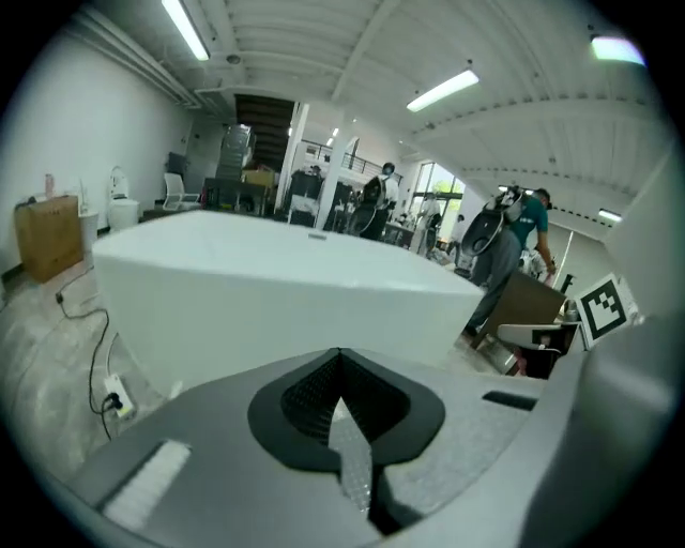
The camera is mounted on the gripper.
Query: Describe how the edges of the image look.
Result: The corners are black and the view is curved, as if through a fisheye lens.
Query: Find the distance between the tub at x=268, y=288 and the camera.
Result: ~30.7 cm.
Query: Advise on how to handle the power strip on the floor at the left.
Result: Keep it dry and avoid pulling it by its cord.
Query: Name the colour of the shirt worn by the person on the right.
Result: Dark teal green
